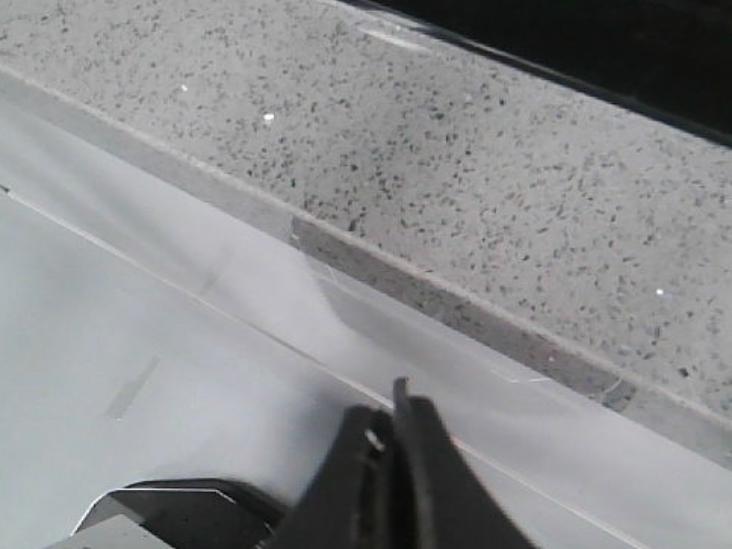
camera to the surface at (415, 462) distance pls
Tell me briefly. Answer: It's 9.3 centimeters away.
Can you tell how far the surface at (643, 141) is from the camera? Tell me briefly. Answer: 24.8 centimeters from the camera.
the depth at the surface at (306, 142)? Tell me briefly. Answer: 26.5 centimeters, roughly.
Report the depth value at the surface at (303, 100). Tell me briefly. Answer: Approximately 27.2 centimeters.
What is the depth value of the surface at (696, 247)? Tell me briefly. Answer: Close to 23.2 centimeters.
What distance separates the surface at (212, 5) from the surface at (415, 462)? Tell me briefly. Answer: Around 24.9 centimeters, point to point.
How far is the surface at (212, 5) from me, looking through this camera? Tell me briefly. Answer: Its depth is about 29.5 centimeters.
